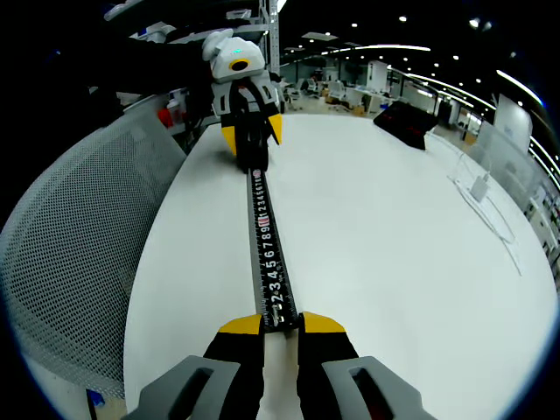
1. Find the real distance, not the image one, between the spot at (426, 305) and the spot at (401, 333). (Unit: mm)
42 millimeters.
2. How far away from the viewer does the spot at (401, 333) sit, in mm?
107 millimeters.
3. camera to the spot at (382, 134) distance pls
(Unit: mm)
452 millimeters.
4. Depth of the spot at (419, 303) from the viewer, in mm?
123 millimeters.
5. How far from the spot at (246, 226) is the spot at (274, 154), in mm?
177 millimeters.
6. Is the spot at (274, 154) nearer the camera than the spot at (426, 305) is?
No.
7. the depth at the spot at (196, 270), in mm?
155 millimeters.
